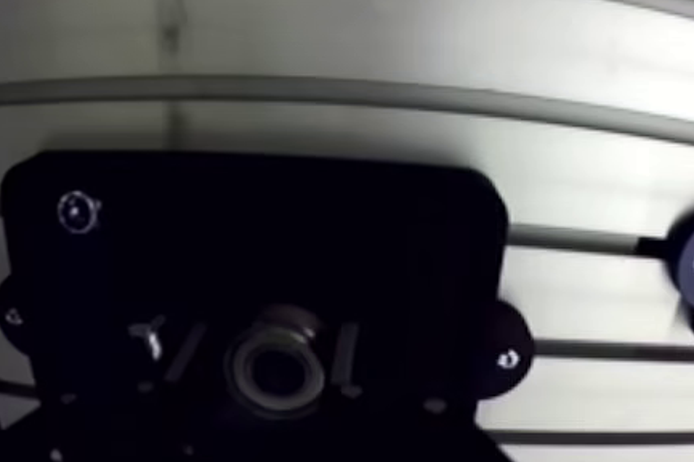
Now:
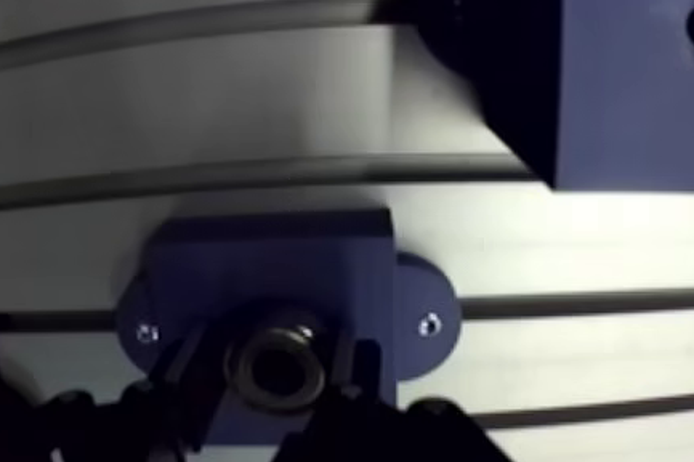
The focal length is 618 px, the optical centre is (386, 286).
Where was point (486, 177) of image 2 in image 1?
out of view
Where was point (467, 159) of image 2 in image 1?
out of view
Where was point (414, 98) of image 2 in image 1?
out of view
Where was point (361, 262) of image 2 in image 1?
out of view
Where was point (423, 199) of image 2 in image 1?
out of view
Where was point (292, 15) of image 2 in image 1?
out of view
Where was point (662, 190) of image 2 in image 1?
out of view
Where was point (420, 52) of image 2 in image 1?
out of view
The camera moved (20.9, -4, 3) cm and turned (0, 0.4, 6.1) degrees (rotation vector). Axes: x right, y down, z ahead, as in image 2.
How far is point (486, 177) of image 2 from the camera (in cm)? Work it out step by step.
Match in image 1: out of view, so can't triangulate
Estimated depth ≈ 19.6 cm
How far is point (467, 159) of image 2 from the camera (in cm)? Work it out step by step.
Match in image 1: out of view, so can't triangulate
Estimated depth ≈ 19.6 cm
